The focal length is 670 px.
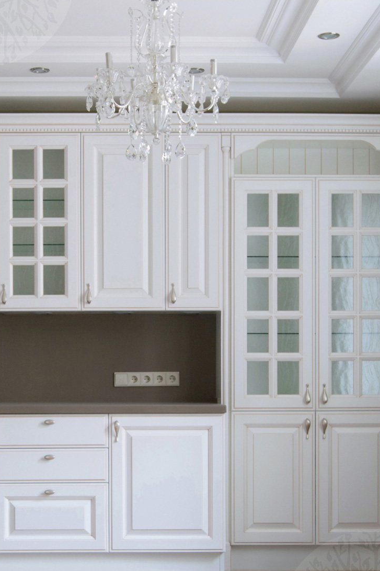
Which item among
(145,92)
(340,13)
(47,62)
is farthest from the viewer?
(47,62)

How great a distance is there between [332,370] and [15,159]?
2.09 m

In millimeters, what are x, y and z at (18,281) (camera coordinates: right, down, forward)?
(-933, -23, 3611)

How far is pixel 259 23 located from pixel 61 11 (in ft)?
7.08

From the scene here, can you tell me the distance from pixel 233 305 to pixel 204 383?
62 centimetres

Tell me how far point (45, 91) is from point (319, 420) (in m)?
2.34

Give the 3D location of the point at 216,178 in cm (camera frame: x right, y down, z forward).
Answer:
(14, -58, 365)

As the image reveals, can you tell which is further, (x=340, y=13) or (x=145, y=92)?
(x=340, y=13)

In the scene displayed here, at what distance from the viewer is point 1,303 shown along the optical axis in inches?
141

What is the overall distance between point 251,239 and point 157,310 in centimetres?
65

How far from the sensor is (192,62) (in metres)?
3.46

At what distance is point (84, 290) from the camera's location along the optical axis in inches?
142

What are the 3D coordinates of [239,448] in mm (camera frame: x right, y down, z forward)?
(269, 884, 3600)

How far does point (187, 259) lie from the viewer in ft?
11.9

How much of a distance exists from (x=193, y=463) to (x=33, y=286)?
50.3 inches

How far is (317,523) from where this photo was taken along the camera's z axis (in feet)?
11.8

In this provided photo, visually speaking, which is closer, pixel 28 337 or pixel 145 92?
pixel 145 92

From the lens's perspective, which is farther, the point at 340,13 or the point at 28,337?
the point at 28,337

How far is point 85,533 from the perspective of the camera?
3461 mm

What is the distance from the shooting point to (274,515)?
3591 mm

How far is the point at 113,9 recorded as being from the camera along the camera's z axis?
9.93ft

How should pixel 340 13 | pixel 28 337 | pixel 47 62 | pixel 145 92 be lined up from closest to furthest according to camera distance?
pixel 145 92 < pixel 340 13 < pixel 47 62 < pixel 28 337

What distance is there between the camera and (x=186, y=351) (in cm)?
401
